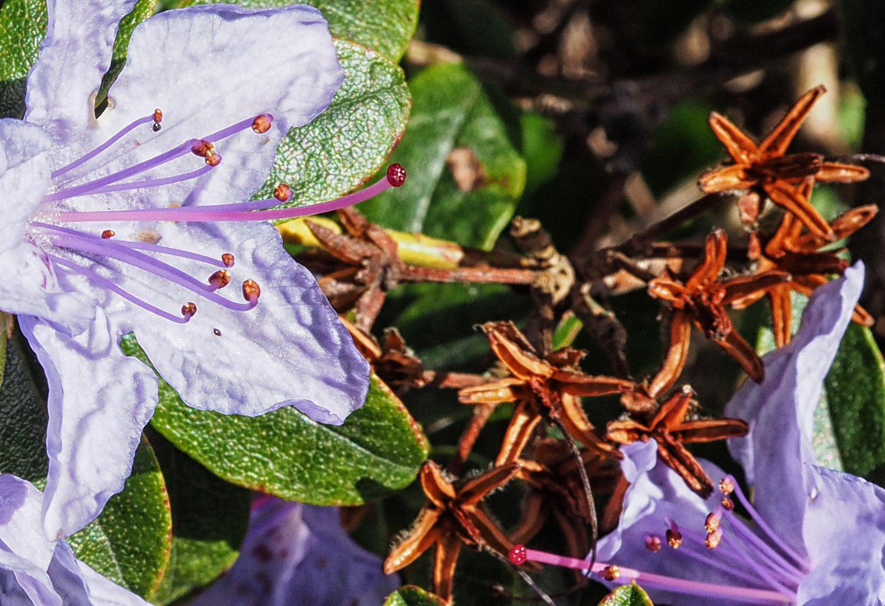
camera-to-white-lilac petal at pixel (791, 409) distance:
111 millimeters
camera-to-green leaf at pixel (298, 445) distance:
113 millimeters
camera-to-star-shaped dried seed capsule at pixel (541, 391) distance:
110 millimeters
camera-to-purple filament at pixel (225, 216) distance:
101 millimeters
